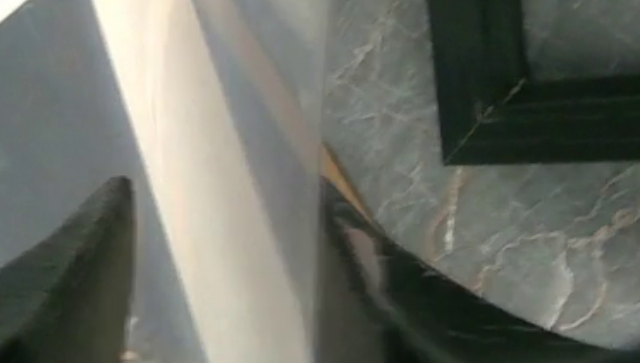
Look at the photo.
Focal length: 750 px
viewer distance to the point at <191, 346> (centimetres) ... 29.3
farther of the point at <30, 360> and the point at <532, 71> ... point at <532, 71>
farther object (the point at <150, 188> | the point at <59, 327>) ... point at <150, 188>
the point at <446, 243> z distance from camera (centimetres) ... 23.1
the point at <527, 186> depth (from camera) (centimetres) ... 21.5
spatial distance the point at <150, 188> to the point at <527, 186> (centimetres) ... 14.6
